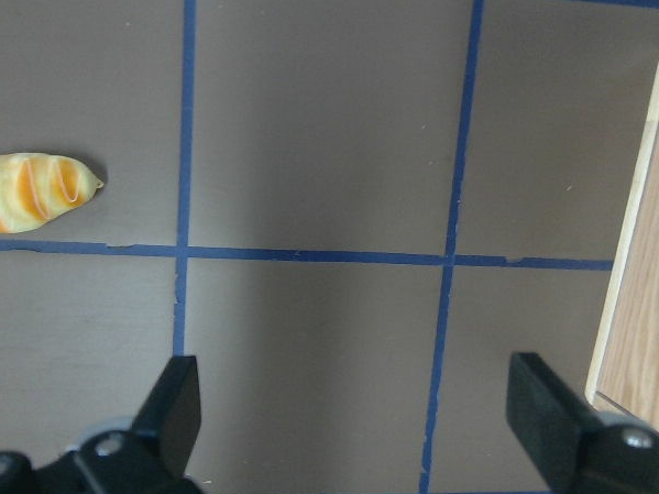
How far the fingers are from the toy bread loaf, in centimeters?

Approximately 35.0 cm.

